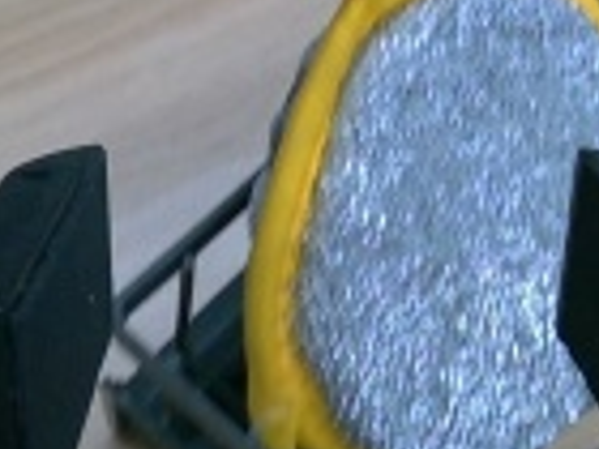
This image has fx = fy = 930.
[INFO] the spot at pixel (344,271) distance to camera: 172 mm
[INFO] the spot at pixel (400,288) camera range: 180 mm
[INFO] the spot at pixel (566,365) depth estimate: 211 mm
[INFO] camera distance difference the spot at pixel (134,74) vs the spot at pixel (181,365): 82 mm
[INFO] depth at the spot at pixel (323,369): 177 mm
[INFO] camera depth of the spot at pixel (519,241): 199 mm
